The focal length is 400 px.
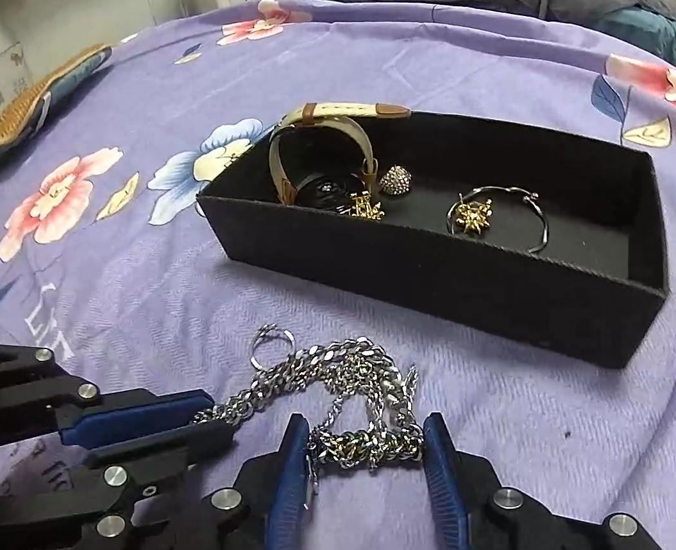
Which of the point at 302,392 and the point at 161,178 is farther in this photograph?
the point at 161,178

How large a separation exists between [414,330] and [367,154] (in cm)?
9.0

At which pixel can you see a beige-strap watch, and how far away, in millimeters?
(321, 152), 236 millimeters

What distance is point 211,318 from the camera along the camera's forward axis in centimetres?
17.5

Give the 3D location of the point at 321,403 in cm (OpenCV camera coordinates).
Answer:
(-0.6, 4.6, 13.5)

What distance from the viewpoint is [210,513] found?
6.8 centimetres

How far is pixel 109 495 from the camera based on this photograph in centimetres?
8.3

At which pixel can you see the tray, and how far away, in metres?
(430, 287), 0.138 metres

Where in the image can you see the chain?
(359,396)

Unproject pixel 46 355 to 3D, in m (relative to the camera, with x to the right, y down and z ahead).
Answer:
(-0.112, 0.026, 0.118)

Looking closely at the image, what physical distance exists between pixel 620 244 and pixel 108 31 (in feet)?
6.753

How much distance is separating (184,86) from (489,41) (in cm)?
36.0

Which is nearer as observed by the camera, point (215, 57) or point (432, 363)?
point (432, 363)

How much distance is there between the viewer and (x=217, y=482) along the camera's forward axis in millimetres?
122

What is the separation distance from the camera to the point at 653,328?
4.58 inches

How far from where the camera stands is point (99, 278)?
0.705ft

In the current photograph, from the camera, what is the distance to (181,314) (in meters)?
0.182

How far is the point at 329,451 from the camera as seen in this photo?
118 millimetres

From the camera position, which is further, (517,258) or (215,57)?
(215,57)

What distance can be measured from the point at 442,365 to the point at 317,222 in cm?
6.9
